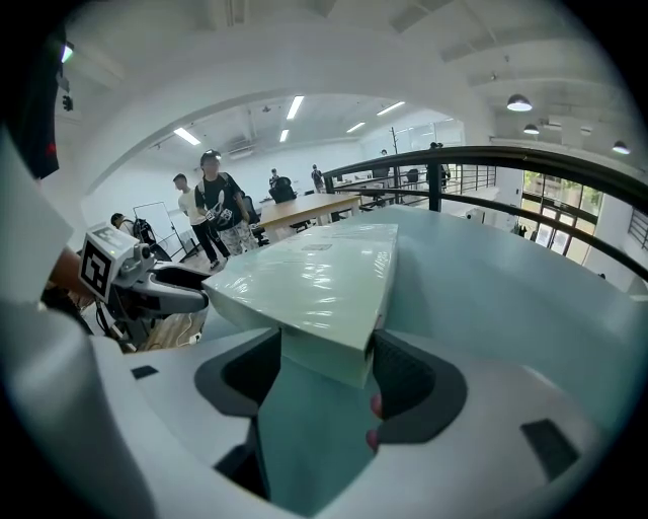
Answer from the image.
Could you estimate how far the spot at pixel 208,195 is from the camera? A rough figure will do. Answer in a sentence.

The spot at pixel 208,195 lies at roughly 138 cm from the camera.

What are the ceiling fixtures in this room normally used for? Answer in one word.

Lighting

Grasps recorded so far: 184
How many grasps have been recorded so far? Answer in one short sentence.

So far, 184 grasps have been recorded.

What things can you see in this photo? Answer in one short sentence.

I can see a pale wrapped box, gripper jaws, a table, a black railing, several people, chairs, a whiteboard and ceiling lights.

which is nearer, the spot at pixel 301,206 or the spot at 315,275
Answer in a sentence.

Between the spot at 315,275 and the spot at pixel 301,206, the nearer to the camera turns out to be the spot at 315,275.

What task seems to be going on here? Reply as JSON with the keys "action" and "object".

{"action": "gripping", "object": "pale, shiny-wrapped box"}

